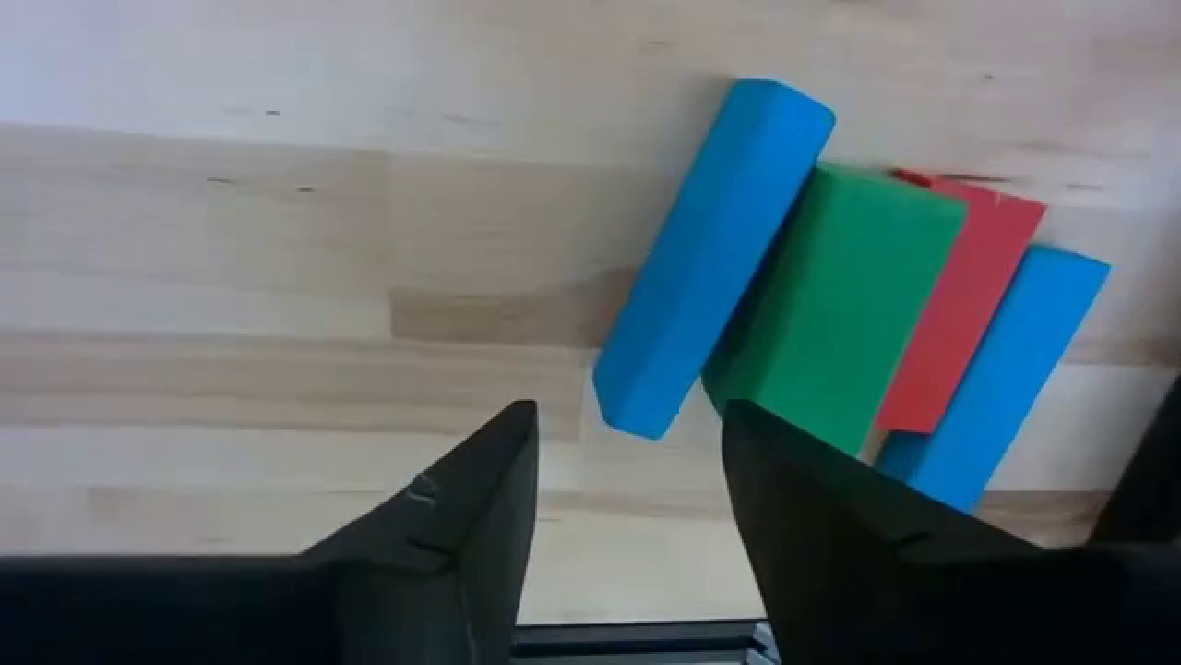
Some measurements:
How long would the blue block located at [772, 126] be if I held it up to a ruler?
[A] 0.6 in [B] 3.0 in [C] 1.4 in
B
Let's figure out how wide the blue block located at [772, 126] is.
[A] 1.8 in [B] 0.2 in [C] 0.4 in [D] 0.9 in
D
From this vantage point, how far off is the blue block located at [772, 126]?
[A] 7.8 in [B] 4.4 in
B
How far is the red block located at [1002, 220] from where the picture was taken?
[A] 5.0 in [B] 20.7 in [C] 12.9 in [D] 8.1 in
A
